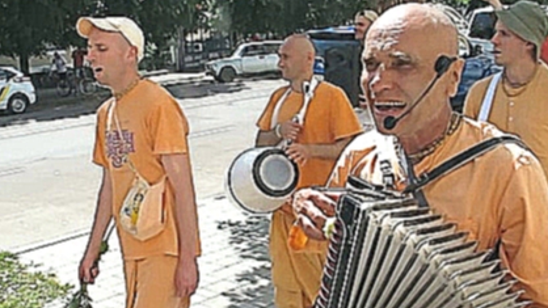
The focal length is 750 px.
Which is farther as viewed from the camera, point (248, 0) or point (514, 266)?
point (248, 0)

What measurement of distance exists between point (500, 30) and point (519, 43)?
12 cm

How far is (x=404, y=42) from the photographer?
5.84 feet

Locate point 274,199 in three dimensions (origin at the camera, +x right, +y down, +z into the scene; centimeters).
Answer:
(0, 26, 426)

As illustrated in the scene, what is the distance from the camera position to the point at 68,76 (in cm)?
2626

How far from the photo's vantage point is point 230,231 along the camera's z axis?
804 centimetres

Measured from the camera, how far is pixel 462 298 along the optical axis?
1.56 m

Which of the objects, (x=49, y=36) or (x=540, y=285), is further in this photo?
(x=49, y=36)

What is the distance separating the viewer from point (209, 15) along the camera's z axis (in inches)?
1242

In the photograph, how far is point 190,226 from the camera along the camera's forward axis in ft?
12.3

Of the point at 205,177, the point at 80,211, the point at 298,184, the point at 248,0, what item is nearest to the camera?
the point at 298,184

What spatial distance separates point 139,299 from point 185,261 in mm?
291

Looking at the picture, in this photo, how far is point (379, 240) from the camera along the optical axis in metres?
1.65

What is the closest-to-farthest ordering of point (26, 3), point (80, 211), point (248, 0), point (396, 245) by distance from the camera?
point (396, 245) < point (80, 211) < point (26, 3) < point (248, 0)

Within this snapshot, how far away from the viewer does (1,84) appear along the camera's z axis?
2078 centimetres

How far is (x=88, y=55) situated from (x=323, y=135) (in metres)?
1.41

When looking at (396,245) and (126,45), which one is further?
(126,45)

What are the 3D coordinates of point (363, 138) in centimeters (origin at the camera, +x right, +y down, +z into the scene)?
(26, -5, 220)

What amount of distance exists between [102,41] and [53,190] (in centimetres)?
751

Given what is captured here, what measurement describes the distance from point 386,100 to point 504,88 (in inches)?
93.8

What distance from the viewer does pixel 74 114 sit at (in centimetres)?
2079

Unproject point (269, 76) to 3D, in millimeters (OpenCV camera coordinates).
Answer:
(-181, -2980, 29010)

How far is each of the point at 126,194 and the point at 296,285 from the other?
1305mm
